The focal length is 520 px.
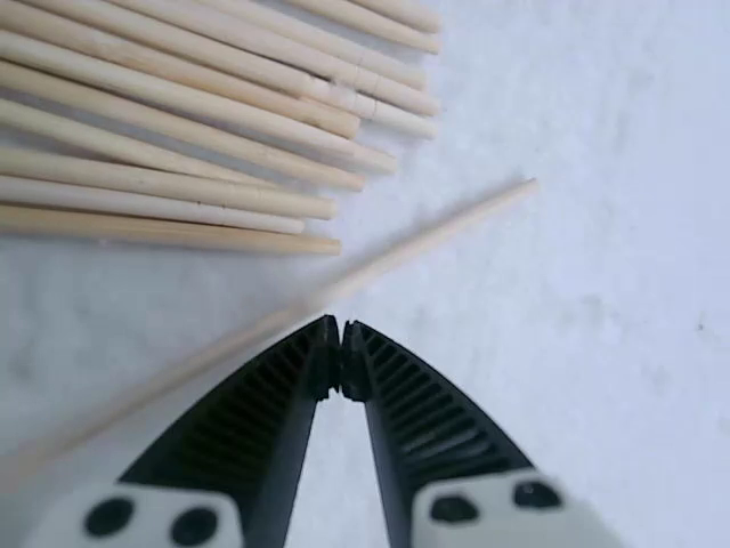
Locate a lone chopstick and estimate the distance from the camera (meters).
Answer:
[444,228], 0.191 meters

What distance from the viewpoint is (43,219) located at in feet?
0.470

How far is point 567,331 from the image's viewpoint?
209 millimetres

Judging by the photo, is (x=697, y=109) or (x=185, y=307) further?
(x=697, y=109)

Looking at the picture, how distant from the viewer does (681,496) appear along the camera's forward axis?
224 mm

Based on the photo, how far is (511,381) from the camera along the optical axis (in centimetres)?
19.9

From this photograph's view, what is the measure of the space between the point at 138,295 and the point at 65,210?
1.22 inches

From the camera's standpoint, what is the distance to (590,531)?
7.3 centimetres

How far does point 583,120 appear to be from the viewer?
0.688 ft

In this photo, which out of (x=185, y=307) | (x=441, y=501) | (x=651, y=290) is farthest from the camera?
(x=651, y=290)

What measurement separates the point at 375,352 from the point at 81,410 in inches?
3.53

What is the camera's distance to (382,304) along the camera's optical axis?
0.183 m

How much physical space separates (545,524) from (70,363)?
0.435 ft

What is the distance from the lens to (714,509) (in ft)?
0.759

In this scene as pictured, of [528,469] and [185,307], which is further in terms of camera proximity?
[185,307]

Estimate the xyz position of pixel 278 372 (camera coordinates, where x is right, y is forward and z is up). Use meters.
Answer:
(-0.018, 0.117, -0.024)

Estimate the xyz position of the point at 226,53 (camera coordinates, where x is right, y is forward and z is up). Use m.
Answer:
(-0.041, 0.160, 0.065)

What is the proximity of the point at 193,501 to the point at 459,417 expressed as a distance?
49mm
